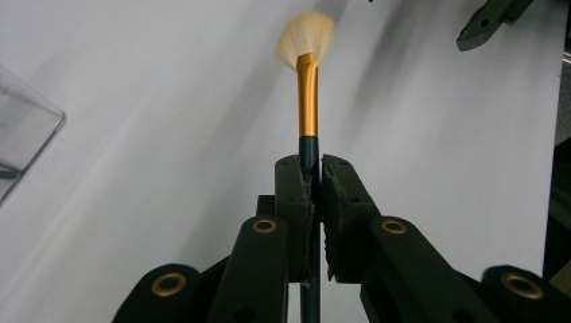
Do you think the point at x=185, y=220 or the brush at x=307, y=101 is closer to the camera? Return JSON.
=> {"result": "brush at x=307, y=101"}
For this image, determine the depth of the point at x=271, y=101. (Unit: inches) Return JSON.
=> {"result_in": 7.9}
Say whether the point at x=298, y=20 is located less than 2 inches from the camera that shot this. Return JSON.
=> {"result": false}
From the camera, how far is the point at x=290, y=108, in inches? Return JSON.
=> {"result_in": 7.8}
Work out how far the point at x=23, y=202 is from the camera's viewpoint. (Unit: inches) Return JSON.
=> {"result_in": 6.6}
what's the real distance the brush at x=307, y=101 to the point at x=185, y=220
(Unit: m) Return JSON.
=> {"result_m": 0.114}
